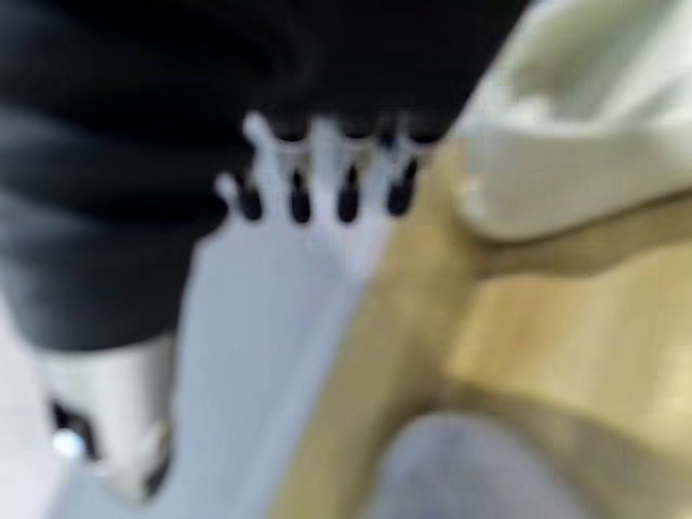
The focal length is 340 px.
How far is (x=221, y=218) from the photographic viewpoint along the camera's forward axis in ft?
0.280

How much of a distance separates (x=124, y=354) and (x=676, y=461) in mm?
204

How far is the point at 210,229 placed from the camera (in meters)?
0.085

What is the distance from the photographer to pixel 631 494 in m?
0.142

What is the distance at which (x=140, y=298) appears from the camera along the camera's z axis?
0.074 meters

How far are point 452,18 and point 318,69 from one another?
0.027 m

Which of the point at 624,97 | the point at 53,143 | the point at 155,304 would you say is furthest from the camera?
the point at 624,97

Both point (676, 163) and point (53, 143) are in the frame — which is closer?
point (53, 143)

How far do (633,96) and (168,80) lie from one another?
280mm

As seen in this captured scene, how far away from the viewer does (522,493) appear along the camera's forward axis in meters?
0.157

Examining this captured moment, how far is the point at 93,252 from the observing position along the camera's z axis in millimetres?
61

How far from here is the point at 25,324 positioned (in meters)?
0.071

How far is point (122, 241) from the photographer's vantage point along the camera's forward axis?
0.062 m

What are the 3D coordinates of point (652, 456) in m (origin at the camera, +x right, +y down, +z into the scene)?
(0.137, 0.077, 0.143)

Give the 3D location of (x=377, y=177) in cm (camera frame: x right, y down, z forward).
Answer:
(2.3, -4.6, 16.0)

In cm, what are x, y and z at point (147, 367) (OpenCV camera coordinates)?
(-4.6, 2.3, 8.7)

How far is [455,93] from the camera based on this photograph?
3.10 inches

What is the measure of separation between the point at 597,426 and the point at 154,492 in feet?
0.677

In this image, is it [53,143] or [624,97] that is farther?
[624,97]

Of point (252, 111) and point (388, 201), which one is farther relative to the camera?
point (388, 201)

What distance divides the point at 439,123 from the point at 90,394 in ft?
0.369

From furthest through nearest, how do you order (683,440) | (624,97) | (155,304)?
(624,97) → (683,440) → (155,304)
